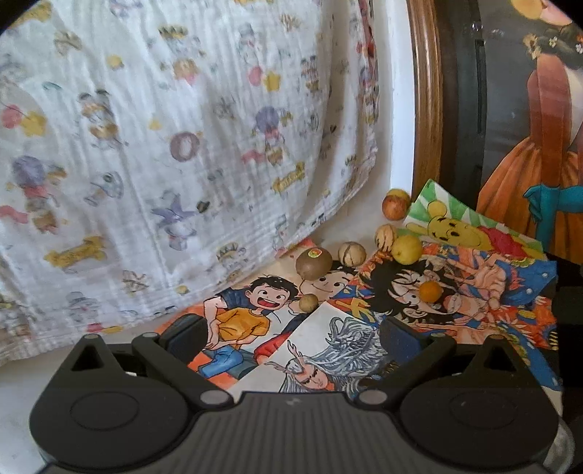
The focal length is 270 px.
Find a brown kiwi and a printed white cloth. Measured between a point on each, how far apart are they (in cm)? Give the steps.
Brown kiwi: pixel (313, 263), depth ≈ 42.9 cm
Printed white cloth: pixel (164, 145), depth ≈ 25.5 cm
Offset in the image plane ≈ 21.8 cm
Depth offset = 42.9 - 25.5 = 17.4 cm
Straight-line distance = sqrt(offset in the image plane^2 + depth offset^2) = sqrt(21.8^2 + 17.4^2) = 27.9 cm
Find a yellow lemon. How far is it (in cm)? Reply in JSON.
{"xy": [406, 249], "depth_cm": 45.1}
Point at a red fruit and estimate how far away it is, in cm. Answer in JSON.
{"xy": [395, 208], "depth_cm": 61.6}
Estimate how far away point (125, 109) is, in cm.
21.1
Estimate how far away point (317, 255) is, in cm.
43.1
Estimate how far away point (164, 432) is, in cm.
4.5
